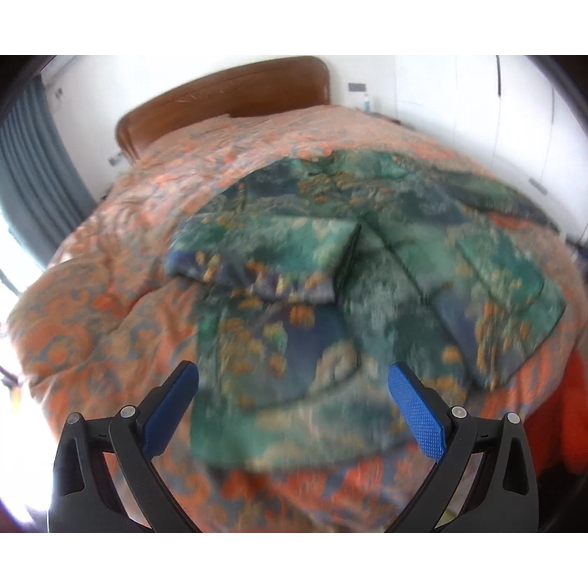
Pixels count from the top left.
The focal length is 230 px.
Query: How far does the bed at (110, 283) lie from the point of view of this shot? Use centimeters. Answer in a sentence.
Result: It's about 37.2cm away.
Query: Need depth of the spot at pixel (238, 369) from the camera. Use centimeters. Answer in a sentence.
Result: It's 21.0cm away.
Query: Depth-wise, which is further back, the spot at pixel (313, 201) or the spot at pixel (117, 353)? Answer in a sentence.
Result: The spot at pixel (313, 201) is the farther one.
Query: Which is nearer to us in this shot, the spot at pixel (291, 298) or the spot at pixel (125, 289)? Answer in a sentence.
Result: The nearer one is the spot at pixel (291, 298).
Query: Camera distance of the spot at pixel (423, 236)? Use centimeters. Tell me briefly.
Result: 28.0cm or so.
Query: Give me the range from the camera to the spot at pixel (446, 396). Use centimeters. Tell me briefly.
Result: Looks like 15.1cm.
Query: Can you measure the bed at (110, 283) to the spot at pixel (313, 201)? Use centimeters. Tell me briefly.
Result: Roughly 45.5cm in a straight line.
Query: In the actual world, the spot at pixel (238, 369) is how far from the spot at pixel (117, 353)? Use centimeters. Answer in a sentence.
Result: I'd say 23.0cm.
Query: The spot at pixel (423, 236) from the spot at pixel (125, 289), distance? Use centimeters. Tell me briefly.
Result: Somewhere around 53.2cm.
